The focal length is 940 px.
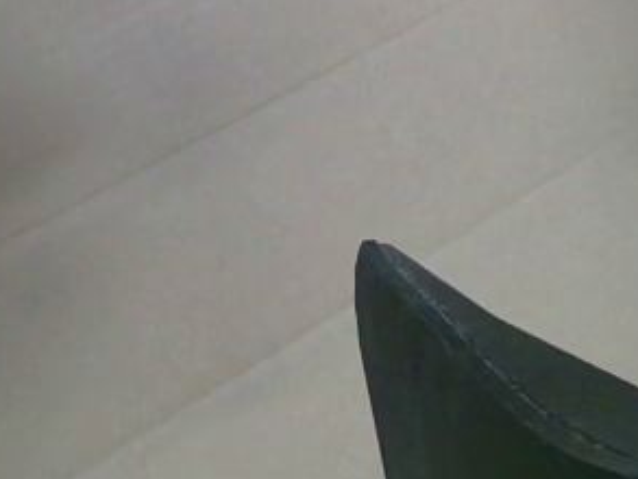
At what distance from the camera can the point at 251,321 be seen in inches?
8.96

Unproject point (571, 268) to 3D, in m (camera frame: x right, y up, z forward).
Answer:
(0.071, -0.008, 0.286)

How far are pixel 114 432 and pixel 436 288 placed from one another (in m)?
0.11

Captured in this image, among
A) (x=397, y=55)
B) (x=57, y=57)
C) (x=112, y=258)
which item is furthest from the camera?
(x=397, y=55)

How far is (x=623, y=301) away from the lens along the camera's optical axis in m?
0.30

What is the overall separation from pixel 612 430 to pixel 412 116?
16.1cm

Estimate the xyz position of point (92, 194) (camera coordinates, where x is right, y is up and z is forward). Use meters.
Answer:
(-0.048, 0.009, 0.194)

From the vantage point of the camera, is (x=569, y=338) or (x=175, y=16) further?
(x=569, y=338)

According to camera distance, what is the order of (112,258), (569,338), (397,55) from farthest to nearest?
(569,338), (397,55), (112,258)

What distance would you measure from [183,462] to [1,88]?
0.10 m

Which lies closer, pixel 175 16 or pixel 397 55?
pixel 175 16

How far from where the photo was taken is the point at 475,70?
24.3cm

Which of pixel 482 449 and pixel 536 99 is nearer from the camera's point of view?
pixel 482 449

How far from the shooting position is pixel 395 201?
0.24 meters

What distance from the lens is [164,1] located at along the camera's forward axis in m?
0.19

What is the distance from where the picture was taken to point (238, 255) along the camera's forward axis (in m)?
0.22

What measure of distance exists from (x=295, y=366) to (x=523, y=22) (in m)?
0.10

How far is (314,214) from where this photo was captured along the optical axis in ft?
0.75

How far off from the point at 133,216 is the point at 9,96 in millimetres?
39

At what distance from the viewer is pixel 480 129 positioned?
0.819 ft

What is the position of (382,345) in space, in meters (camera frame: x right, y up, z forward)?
(0.008, -0.014, 0.135)

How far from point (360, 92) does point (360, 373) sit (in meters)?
0.07

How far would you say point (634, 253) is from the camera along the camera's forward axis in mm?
300
